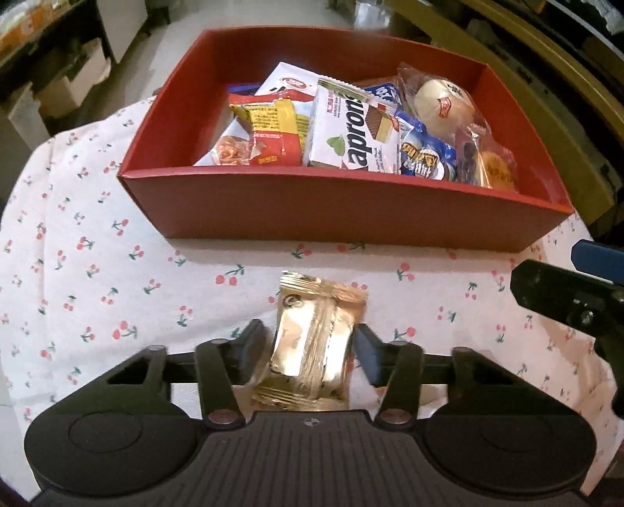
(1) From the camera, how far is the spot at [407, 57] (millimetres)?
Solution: Roughly 217 mm.
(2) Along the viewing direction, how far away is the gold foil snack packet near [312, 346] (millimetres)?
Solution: Roughly 142 mm.
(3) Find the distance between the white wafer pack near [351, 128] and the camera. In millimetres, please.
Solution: Roughly 158 mm.
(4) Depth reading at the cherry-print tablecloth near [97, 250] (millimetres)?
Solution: Roughly 173 mm.
